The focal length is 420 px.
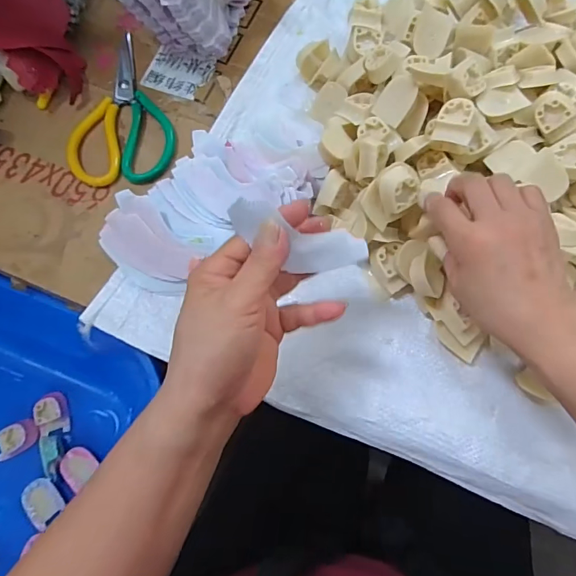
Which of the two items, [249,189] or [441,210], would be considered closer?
[441,210]

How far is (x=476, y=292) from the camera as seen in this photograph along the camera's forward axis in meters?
0.281

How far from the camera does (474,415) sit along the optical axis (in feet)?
1.195

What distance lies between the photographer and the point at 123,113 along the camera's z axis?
1.509 feet

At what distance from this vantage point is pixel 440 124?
356 millimetres

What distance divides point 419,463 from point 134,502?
0.230 m

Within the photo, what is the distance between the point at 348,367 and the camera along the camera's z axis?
381 millimetres

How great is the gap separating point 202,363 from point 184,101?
1.119 ft

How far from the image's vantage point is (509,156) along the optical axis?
37.1 centimetres

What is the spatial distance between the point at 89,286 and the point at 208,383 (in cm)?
23.5

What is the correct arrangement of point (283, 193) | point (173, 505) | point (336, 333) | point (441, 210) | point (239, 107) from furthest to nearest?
point (239, 107) > point (336, 333) > point (283, 193) > point (441, 210) > point (173, 505)

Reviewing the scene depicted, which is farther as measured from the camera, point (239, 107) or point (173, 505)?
point (239, 107)

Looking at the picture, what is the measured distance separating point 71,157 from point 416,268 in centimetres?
36.6

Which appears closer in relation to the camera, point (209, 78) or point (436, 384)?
point (436, 384)

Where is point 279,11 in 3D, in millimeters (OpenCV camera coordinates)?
(-10, -341, 479)

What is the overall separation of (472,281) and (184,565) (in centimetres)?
37.4

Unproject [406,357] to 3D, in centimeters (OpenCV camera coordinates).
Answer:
(11.0, 6.2, 38.1)

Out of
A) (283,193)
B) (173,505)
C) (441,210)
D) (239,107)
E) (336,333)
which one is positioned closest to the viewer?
(173,505)

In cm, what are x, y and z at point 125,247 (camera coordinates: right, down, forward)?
(-15.0, -4.0, 40.5)

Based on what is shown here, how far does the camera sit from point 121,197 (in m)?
0.389

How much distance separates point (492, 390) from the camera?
14.55 inches

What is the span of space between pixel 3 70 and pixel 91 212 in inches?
6.85

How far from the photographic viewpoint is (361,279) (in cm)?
40.2
